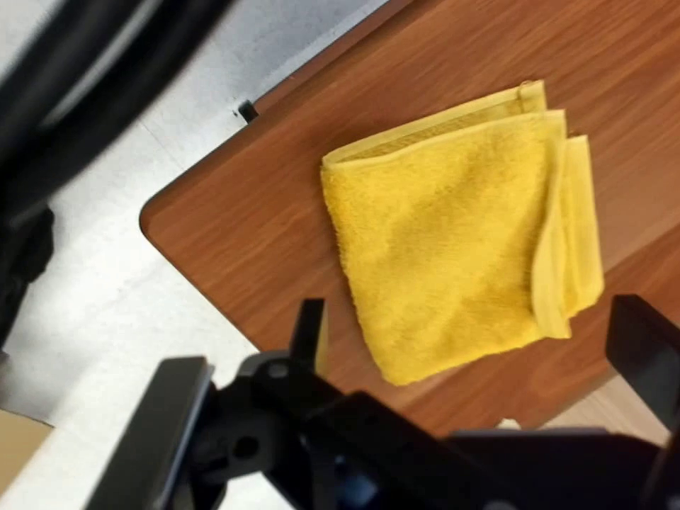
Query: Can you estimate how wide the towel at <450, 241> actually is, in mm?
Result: around 175 mm
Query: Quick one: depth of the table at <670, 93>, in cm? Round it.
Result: around 35 cm
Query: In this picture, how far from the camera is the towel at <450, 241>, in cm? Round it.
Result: around 34 cm
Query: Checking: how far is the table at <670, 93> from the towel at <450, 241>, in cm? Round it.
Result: around 18 cm
